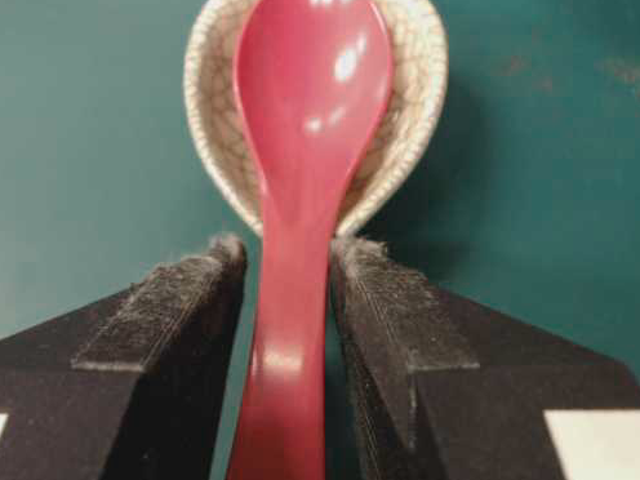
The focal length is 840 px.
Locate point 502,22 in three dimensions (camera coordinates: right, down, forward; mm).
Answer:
(53, -63, 245)

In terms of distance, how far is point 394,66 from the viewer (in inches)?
8.08

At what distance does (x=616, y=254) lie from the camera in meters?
0.203

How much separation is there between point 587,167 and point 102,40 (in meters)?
0.139

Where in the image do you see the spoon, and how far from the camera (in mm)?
[311, 80], 205 mm

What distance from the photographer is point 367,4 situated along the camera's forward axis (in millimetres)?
210

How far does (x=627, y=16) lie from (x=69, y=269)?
17.3cm

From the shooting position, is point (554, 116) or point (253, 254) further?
point (554, 116)

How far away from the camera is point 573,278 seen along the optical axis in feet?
0.655

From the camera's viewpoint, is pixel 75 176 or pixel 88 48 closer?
pixel 75 176

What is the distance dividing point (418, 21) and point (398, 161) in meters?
0.041

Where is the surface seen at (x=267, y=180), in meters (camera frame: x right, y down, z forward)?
(-0.012, -0.013, 0.188)

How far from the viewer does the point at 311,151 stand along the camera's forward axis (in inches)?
7.60

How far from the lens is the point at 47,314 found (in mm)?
193

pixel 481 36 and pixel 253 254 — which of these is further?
pixel 481 36

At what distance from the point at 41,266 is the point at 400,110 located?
0.308 feet

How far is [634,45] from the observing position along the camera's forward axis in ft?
0.788

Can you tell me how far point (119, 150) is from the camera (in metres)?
0.219
